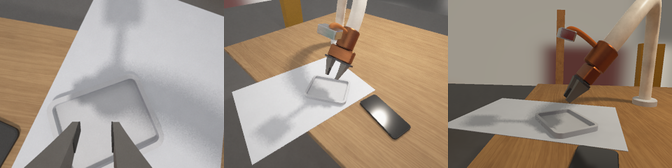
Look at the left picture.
the spot at pixel 136,67 further than 20 centimeters from cam
Answer: yes
Nearer to camera: the spot at pixel 69,70, or the spot at pixel 140,25?
Answer: It's the spot at pixel 69,70.
Guess how far the tray @ 99,115 is from the lens. Give it in cm.
Answer: About 20.8 centimeters.
At what distance from the camera does the spot at pixel 141,131 appear in cm?
Answer: About 20.8 centimeters.
Tell me how far it is between the tray @ 99,115 and the spot at pixel 81,86. Give it in cm.
Answer: Looks like 5.8 centimeters.
Along the viewing direction, how far away is the spot at pixel 14,143 in cm?
Answer: It's roughly 18.7 centimeters from the lens.
Is the spot at pixel 81,86 nearer than 10 centimeters to the camera or not?
Answer: no
